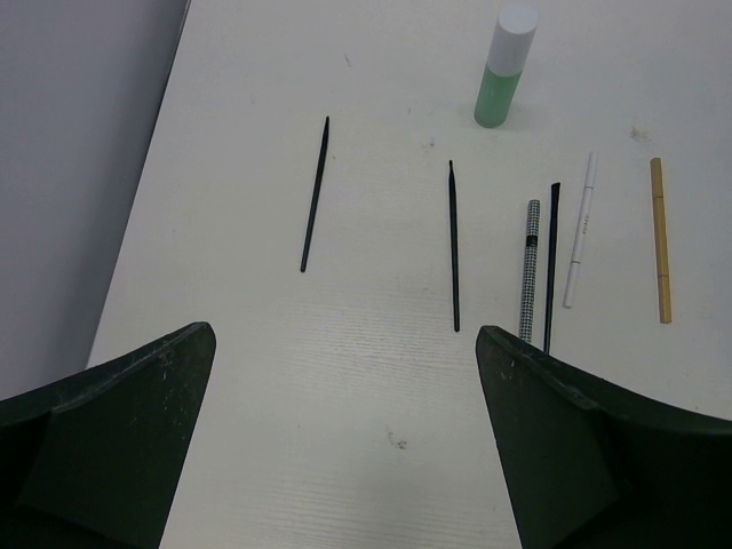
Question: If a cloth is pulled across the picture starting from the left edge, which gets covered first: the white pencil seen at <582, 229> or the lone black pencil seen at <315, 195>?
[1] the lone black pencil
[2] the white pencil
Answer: [1] the lone black pencil

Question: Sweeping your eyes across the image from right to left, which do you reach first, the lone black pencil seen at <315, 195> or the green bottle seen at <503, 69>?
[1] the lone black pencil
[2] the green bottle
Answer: [2] the green bottle

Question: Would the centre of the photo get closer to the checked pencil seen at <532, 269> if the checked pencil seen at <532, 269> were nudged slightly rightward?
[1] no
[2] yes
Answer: [1] no

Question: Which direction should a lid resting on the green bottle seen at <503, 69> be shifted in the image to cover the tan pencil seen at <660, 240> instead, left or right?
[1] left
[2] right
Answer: [2] right

